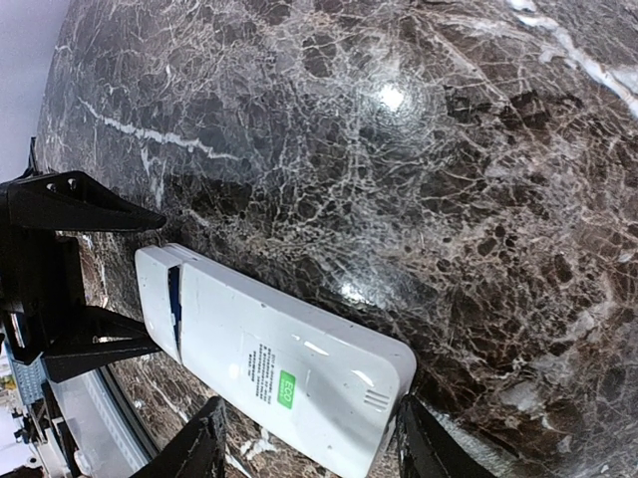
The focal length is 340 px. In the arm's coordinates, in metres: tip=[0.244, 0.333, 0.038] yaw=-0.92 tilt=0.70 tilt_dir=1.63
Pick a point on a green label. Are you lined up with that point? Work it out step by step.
Green label: at (286, 380)
Going straight down, the gripper lands at: (326, 401)
Gap right in the image ≈ -0.016 m
Gap up in the image ≈ 0.002 m
Image right, in the arm's axes = (cos(yaw), sin(yaw)) = (cos(-0.92), sin(-0.92)) = (0.606, -0.796)
Image up, in the arm's axes = (-sin(yaw), cos(yaw)) = (0.796, 0.606)
Move = gap right * image right + gap up * image up = -0.016 * (0.606, -0.796) + 0.002 * (0.796, 0.606) = (-0.008, 0.014) m
Target = tip + move = (0.244, 0.333) + (-0.008, 0.014) = (0.236, 0.347) m
Distance to move = sqrt((-0.008)^2 + 0.014^2) = 0.016 m
Lined up (within 0.02 m)? 0.016 < 0.02, so yes
